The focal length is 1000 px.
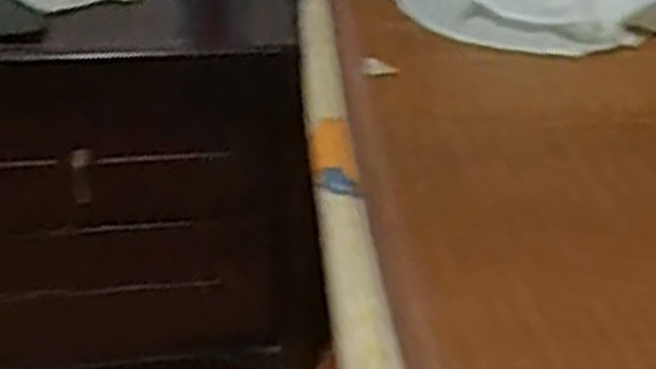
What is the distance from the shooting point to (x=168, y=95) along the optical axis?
45.53 inches

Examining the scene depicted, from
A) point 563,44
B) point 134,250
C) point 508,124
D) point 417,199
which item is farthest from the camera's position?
point 134,250

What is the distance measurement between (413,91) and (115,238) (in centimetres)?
43.3

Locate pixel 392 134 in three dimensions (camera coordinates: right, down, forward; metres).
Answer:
(0.061, -0.048, 0.945)

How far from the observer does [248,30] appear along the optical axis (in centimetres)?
138.7

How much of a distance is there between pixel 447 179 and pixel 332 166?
10.0 centimetres

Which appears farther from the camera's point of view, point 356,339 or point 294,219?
point 294,219

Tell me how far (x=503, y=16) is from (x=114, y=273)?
56.1 cm

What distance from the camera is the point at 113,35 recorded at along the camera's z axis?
1220 millimetres

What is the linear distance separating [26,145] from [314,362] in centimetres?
47.7

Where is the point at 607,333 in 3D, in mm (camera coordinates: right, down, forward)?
(184, 98, 656)

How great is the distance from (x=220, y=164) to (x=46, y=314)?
0.285 m

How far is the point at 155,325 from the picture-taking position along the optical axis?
129.6cm

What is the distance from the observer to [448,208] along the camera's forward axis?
81.0cm

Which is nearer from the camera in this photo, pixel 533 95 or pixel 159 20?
pixel 533 95

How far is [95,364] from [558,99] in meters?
0.694

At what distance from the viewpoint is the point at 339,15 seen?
3.618 ft

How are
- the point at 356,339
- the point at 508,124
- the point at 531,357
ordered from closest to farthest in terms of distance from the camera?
the point at 531,357, the point at 356,339, the point at 508,124

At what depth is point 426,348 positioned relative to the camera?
0.641 metres

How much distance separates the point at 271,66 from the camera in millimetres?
1199

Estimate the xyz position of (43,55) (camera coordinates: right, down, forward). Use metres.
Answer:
(-0.311, -0.141, 1.106)

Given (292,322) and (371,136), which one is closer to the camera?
(371,136)

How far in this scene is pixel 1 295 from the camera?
1250 mm
